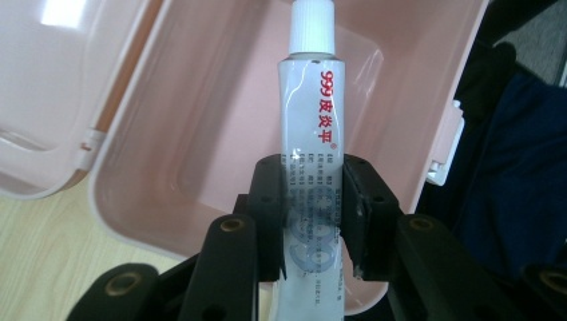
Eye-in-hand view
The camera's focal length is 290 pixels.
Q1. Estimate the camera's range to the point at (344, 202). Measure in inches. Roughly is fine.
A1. The distance from the camera to the point at (344, 202) is 4 in.

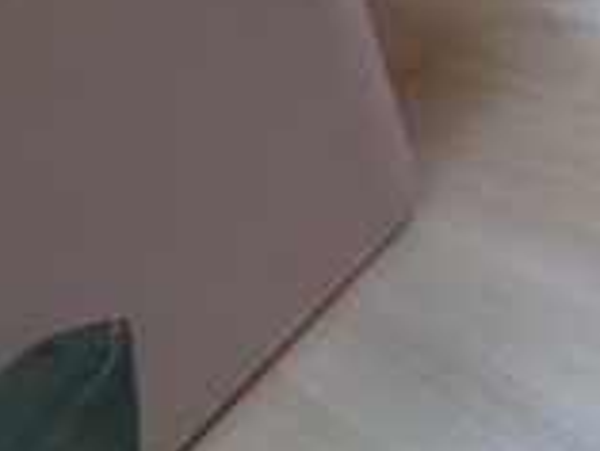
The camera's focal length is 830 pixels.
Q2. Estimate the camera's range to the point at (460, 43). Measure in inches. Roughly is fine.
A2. The distance from the camera to the point at (460, 43) is 11 in.

